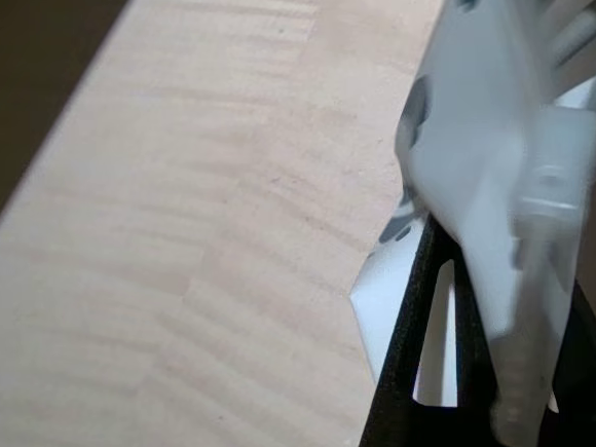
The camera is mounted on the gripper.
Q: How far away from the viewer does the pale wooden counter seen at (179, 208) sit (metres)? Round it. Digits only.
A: 0.24
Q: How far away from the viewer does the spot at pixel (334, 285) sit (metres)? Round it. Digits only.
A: 0.21
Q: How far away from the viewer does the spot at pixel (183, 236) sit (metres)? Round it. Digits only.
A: 0.24
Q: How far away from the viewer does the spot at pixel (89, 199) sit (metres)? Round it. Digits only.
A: 0.25
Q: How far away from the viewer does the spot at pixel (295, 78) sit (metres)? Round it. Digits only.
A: 0.25
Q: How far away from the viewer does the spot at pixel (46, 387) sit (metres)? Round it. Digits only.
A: 0.23
